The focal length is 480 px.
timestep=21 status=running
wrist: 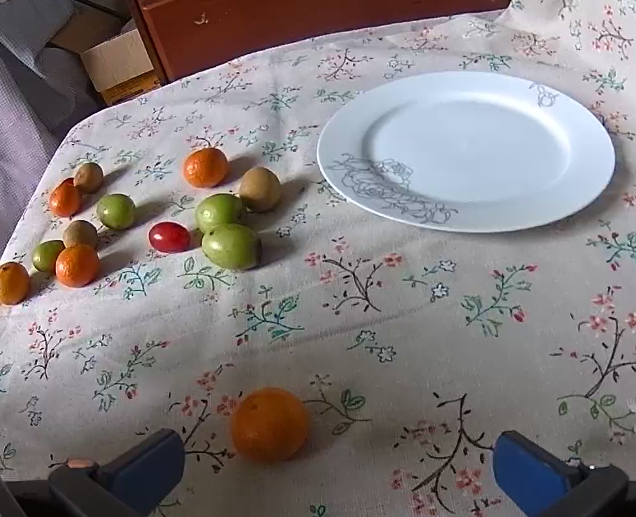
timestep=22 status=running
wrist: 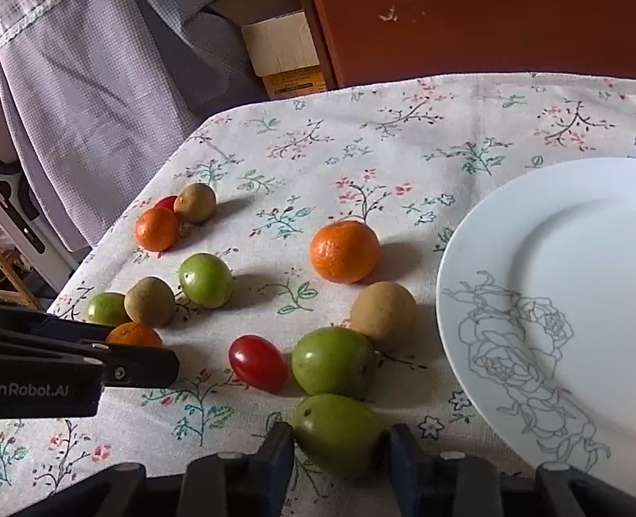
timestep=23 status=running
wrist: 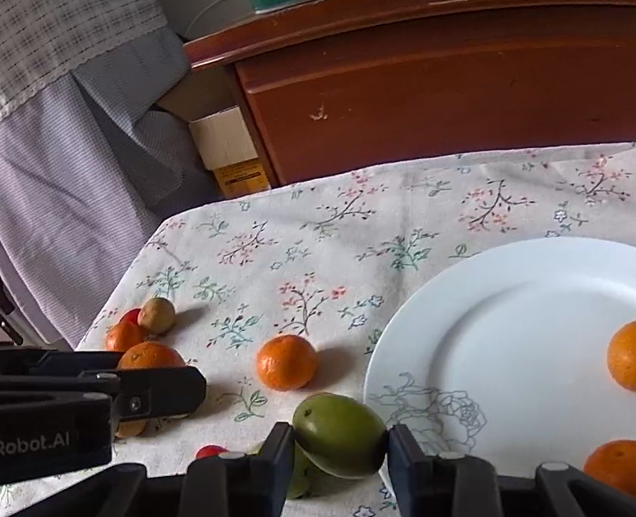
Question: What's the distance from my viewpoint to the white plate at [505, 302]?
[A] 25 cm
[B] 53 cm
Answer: [A] 25 cm

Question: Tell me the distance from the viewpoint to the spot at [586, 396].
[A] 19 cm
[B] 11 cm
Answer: [A] 19 cm

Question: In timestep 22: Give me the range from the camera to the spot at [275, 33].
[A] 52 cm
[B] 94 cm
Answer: [A] 52 cm

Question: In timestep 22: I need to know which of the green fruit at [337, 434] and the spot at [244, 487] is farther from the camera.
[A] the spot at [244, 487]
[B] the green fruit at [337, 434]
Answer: [B] the green fruit at [337, 434]

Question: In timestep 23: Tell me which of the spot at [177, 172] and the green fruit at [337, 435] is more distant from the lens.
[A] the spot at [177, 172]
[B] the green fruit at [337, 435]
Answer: [A] the spot at [177, 172]

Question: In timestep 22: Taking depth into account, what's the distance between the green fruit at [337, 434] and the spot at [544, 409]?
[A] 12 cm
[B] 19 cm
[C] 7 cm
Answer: [C] 7 cm

